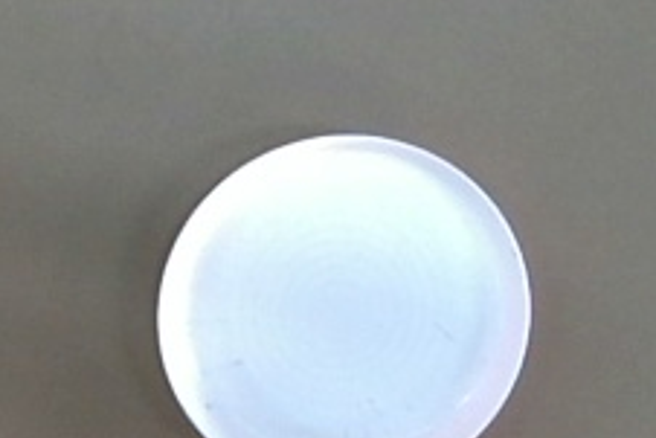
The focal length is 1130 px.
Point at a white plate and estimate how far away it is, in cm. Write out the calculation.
Pixel: (343, 288)
Edge pixels: (158, 314), (529, 314)
Size in pixels = 529 - 158 = 371 px
Real size: about 18.8 cm
Depth = focal length * real size / size in pixels = 1130 * 18.8 / 371 = 57.3 cm
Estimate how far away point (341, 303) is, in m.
0.576
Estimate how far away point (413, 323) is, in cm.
57.8
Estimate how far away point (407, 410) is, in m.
0.588
